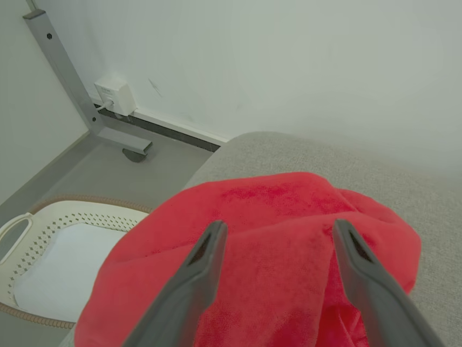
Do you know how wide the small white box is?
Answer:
9.4 cm.
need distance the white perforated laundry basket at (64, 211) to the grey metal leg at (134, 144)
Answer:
25.8 cm.
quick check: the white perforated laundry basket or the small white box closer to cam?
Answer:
The white perforated laundry basket.
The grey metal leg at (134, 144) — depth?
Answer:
74.2 cm.
